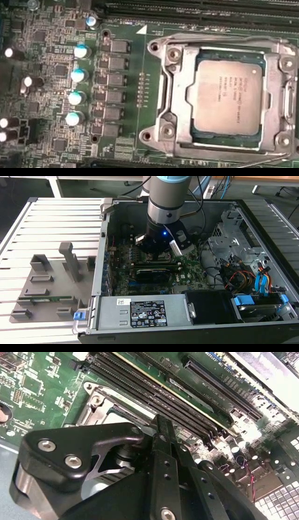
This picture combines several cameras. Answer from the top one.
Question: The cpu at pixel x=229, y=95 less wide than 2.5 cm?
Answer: nope

